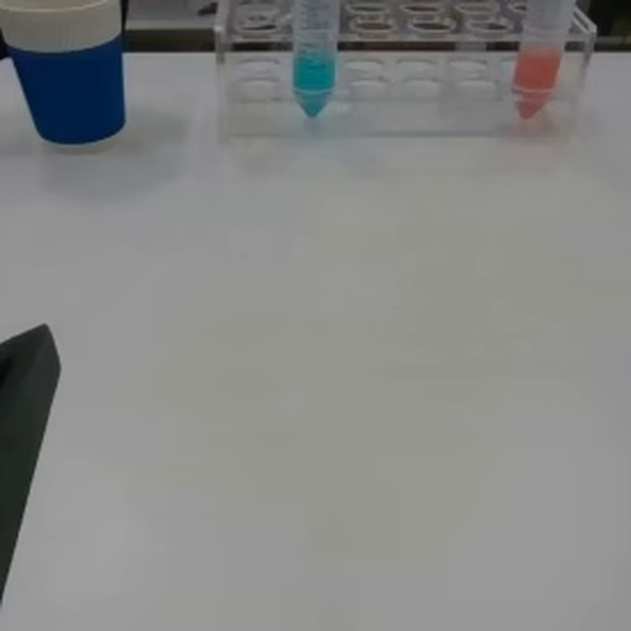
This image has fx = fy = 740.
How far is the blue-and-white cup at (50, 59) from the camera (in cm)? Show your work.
True size ≈ 6.4 cm
Edges: (12, 61), (120, 57)
Apparent size = sqrt((120 - 12)^2 + (61 - 57)^2) = 108 px
Distance from the camera = focal length * true size / apparent size = 740 * 6.4 / 108 = 43.9 cm
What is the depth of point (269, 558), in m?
0.26
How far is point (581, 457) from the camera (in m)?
0.30
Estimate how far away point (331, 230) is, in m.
0.42
